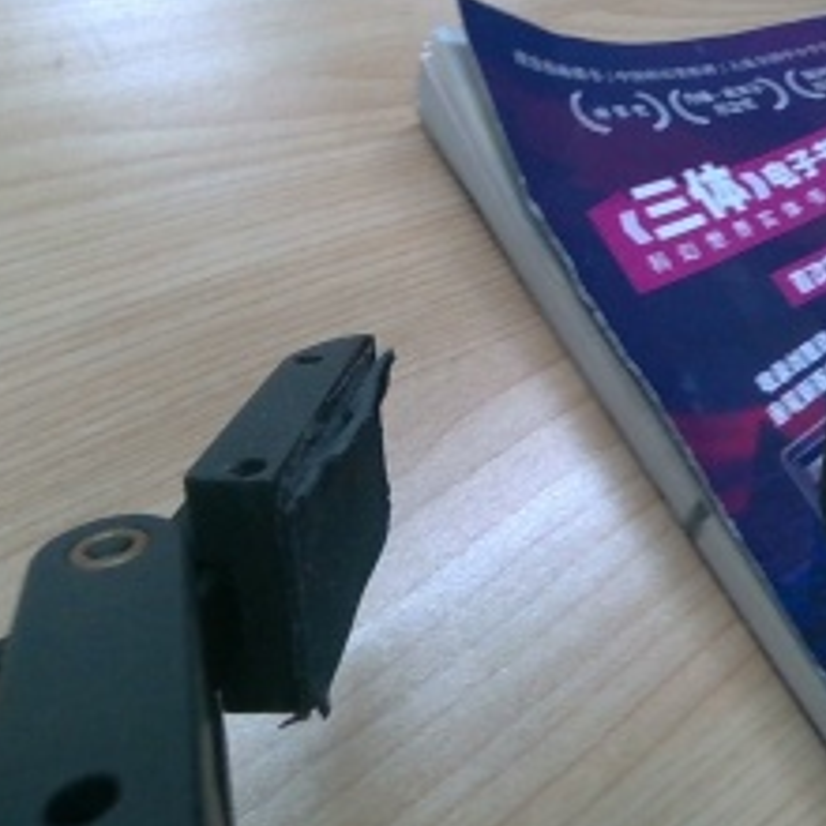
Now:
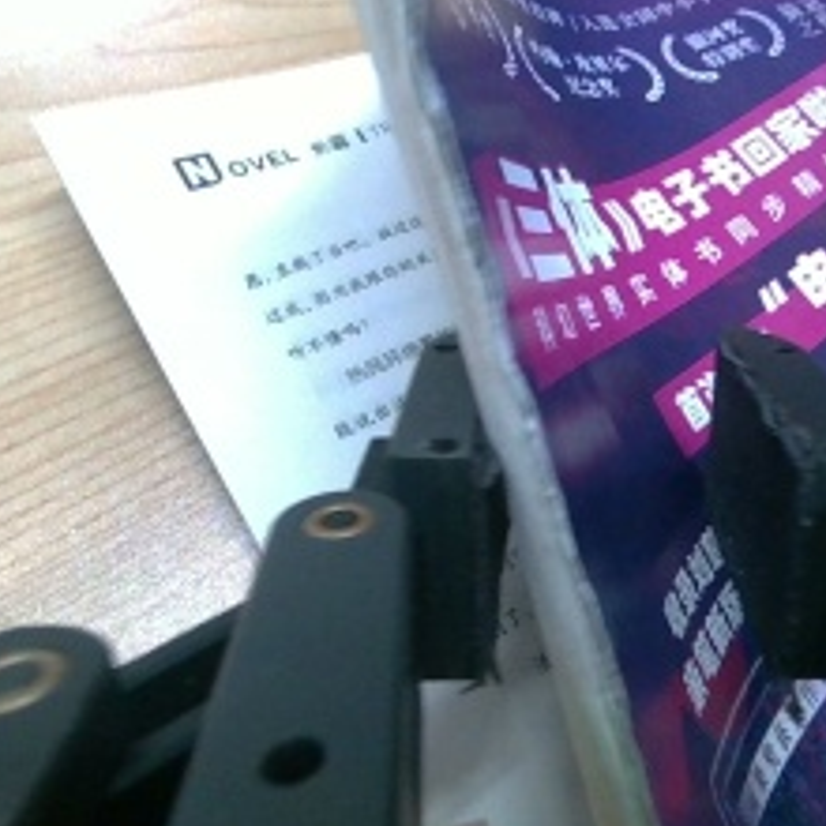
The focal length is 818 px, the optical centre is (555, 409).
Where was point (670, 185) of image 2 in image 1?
[790, 159]
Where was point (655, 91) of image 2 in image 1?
[781, 104]
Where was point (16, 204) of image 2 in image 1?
[389, 126]
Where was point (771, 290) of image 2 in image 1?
out of view
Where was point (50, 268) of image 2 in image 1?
[413, 162]
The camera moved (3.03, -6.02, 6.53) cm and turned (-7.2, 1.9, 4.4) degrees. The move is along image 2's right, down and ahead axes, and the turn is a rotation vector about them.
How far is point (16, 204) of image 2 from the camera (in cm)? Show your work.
In image 1: (389, 126)
Lens distortion: small
With the camera's turn undone = (389, 126) rotated by (7.2, -1.9, -4.4) degrees = (324, 18)
Shift in x = 324 - 16 = 308 px
Pixels from centre = 324 - 555 = -231 px
Depth = (focal length · move right - pixels from centre · move ahead) / shift = (818 · 3.03 - (-231) · 6.53) / 308 = (2478.54 - (-1508.43)) / 308 = 3986.97 / 308 = 12.9 cm
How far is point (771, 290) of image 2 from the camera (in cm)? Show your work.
In image 1: out of view, so can't triangulate
Estimated depth ≈ 13.6 cm
